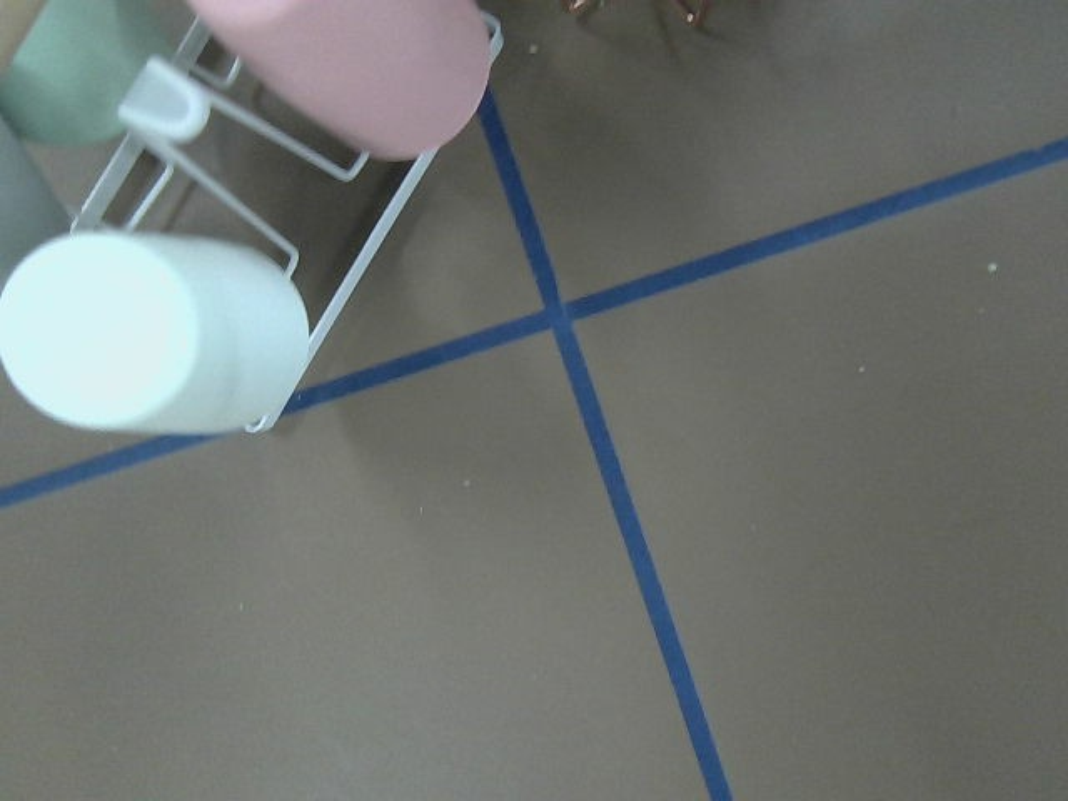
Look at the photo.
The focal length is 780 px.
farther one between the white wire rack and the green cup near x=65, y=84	the green cup
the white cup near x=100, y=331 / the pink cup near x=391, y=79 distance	12 centimetres
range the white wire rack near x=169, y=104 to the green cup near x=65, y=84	9 centimetres
